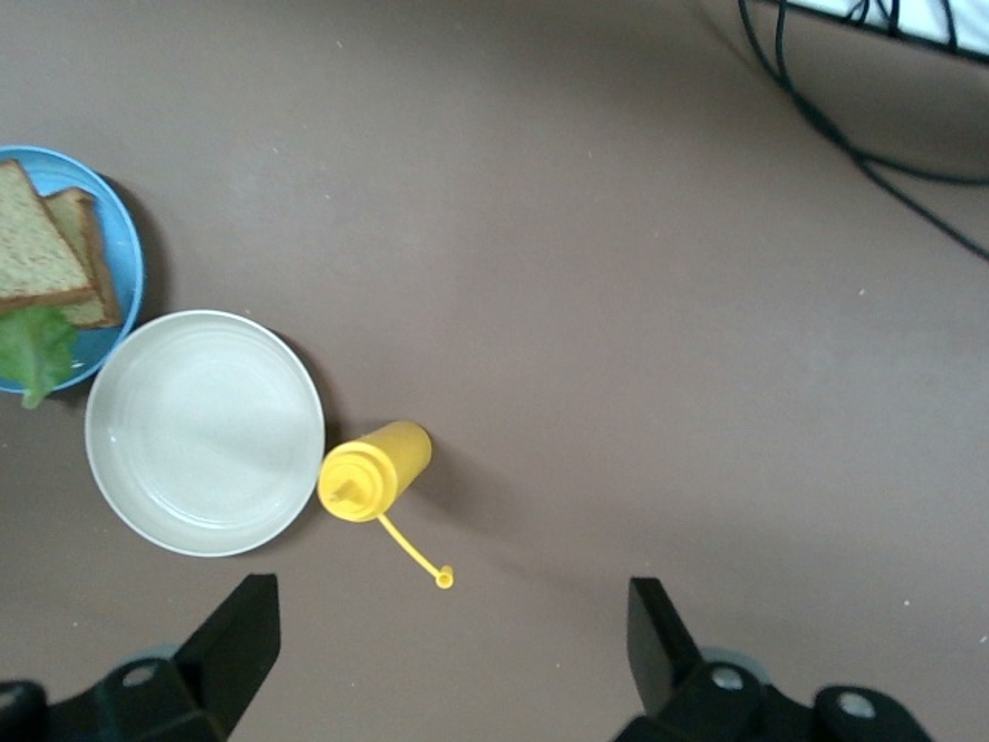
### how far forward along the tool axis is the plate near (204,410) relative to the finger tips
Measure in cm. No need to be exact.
33

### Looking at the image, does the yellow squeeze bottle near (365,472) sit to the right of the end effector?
no

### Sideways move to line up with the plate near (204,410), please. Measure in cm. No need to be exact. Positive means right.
-23

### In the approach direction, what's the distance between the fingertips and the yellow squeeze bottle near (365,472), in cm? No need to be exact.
18

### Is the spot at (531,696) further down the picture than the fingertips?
yes

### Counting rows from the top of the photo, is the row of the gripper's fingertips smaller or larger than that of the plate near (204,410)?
larger

